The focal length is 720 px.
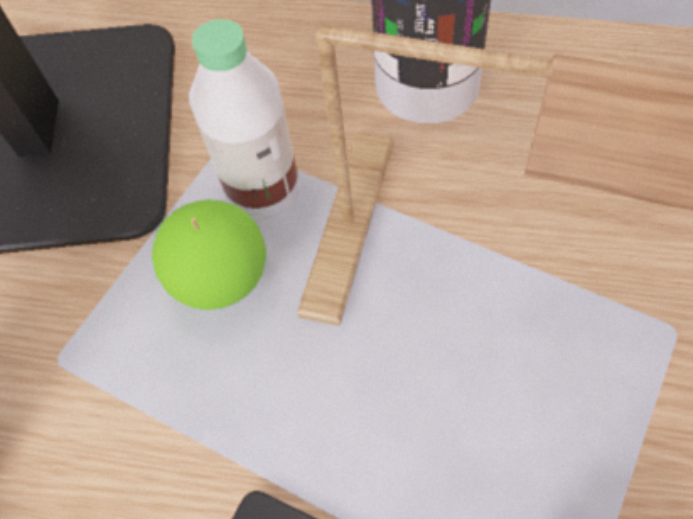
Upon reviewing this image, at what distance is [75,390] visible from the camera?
49.0cm

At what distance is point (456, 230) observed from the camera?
52.8cm

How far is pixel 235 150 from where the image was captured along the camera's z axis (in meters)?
0.471

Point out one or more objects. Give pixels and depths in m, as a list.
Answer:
- bottle (243,122): 0.449 m

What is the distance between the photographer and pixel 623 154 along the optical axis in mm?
374

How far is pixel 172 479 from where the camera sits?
45.7 cm

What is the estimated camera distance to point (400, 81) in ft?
1.793

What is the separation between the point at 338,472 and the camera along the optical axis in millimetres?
450

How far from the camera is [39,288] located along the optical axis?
1.738 ft
